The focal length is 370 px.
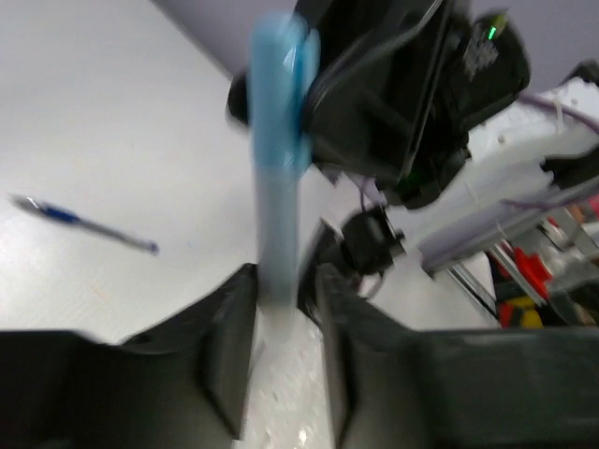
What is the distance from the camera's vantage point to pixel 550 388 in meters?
0.031

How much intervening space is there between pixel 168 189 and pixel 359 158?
0.371 metres

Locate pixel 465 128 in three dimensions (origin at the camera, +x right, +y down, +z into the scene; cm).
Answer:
(11.9, -7.4, 26.4)

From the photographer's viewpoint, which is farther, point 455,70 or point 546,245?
point 546,245

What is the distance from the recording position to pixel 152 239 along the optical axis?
410mm

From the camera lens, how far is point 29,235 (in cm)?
32.8

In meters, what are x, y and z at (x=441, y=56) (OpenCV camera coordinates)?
(0.066, -0.082, 0.172)

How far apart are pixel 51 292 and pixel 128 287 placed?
6.6 centimetres

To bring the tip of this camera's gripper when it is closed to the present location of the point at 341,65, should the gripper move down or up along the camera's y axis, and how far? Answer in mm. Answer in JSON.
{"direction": "up", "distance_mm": 75}

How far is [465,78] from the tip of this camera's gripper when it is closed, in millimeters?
176

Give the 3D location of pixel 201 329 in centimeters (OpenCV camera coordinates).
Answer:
(-2.2, 2.2, 8.0)

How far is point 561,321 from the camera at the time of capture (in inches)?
69.56

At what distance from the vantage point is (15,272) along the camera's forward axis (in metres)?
0.306

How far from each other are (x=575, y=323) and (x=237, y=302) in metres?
2.239

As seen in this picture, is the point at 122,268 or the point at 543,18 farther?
the point at 543,18

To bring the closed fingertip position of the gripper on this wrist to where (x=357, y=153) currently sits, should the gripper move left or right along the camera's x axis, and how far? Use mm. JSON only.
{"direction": "right", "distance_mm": 28}

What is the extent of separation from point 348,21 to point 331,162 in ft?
0.286

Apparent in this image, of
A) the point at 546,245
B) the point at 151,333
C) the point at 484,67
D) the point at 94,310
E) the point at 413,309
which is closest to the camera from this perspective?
the point at 151,333

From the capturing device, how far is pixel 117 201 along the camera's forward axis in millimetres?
406

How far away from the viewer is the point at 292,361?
45.1 cm

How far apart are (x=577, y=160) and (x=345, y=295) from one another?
0.419 metres

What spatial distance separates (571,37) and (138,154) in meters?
0.664

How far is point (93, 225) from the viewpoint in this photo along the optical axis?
37.0cm

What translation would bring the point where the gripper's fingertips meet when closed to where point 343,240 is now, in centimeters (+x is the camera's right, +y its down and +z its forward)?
(6.6, 0.0, 39.0)

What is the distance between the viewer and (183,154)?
0.517 metres

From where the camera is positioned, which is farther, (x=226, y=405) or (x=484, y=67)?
(x=484, y=67)

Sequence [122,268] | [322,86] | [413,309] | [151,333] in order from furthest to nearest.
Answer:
[413,309], [122,268], [322,86], [151,333]
